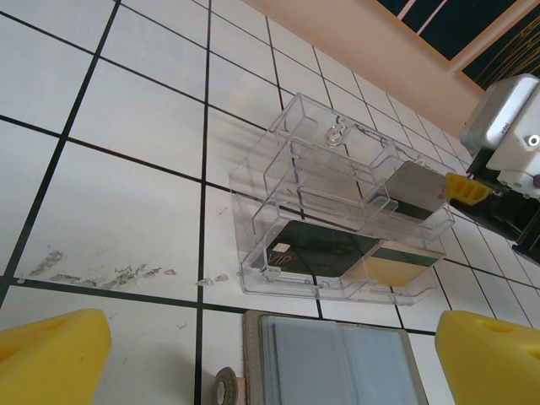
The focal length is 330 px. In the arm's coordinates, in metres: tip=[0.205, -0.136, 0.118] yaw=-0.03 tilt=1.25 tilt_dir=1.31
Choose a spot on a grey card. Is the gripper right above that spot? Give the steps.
Grey card: pixel (416, 186)
Spot straight below the gripper: (145, 396)
Error right in the image ≈ 0.167 m
Error up in the image ≈ 0.165 m
Image right, in the arm's axes = (cos(yaw), sin(yaw)) = (cos(-0.03), sin(-0.03)) = (1.000, -0.030)
Image up, in the arm's axes = (-sin(yaw), cos(yaw)) = (0.030, 1.000)
Move = error right * image right + error up * image up = 0.167 * (1.000, -0.030) + 0.165 * (0.030, 1.000) = (0.172, 0.160) m
Target = tip + move = (0.205, -0.136) + (0.172, 0.160) = (0.377, 0.024) m
Length of the move = sqrt(0.172^2 + 0.160^2) = 0.235 m
Lined up (within 0.02 m)? 0.235 >= 0.02, so no
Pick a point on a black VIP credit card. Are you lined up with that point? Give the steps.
Black VIP credit card: pixel (325, 253)
Spot straight below the gripper: (145, 396)
Error right in the image ≈ 0.102 m
Error up in the image ≈ 0.103 m
Image right, in the arm's axes = (cos(yaw), sin(yaw)) = (cos(-0.03), sin(-0.03)) = (1.000, -0.030)
Image up, in the arm's axes = (-sin(yaw), cos(yaw)) = (0.030, 1.000)
Move = error right * image right + error up * image up = 0.102 * (1.000, -0.030) + 0.103 * (0.030, 1.000) = (0.105, 0.100) m
Target = tip + move = (0.205, -0.136) + (0.105, 0.100) = (0.310, -0.036) m
Length of the move = sqrt(0.105^2 + 0.100^2) = 0.145 m
Lined up (within 0.02 m)? 0.145 >= 0.02, so no
